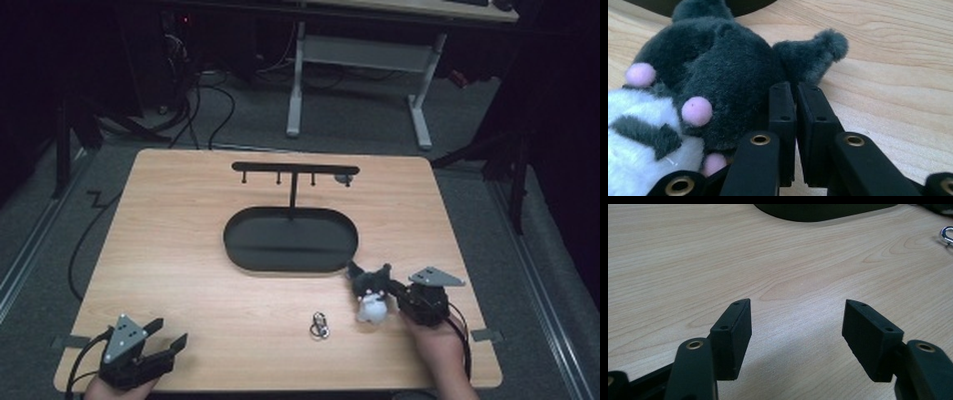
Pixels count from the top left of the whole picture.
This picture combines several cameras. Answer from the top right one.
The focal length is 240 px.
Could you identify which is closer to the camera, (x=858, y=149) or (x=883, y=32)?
(x=858, y=149)

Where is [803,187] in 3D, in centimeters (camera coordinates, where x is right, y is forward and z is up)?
(1.0, 11.2, -4.2)

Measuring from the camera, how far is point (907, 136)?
126mm

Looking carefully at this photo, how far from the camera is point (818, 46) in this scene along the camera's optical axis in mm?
115

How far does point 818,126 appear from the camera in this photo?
75mm

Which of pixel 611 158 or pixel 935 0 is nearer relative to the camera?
pixel 611 158

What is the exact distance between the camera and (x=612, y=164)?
0.066m

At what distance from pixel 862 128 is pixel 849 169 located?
71 millimetres

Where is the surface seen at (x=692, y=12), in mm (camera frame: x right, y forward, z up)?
(-44, 117, 43)

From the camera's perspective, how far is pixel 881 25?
0.558ft

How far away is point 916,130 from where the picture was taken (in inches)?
5.05

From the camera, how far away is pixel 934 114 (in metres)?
0.133

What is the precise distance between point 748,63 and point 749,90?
0.035 ft

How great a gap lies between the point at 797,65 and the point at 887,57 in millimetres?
77

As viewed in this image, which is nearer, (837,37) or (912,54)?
(837,37)

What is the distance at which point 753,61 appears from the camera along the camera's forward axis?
96mm

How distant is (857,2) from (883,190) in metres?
0.164
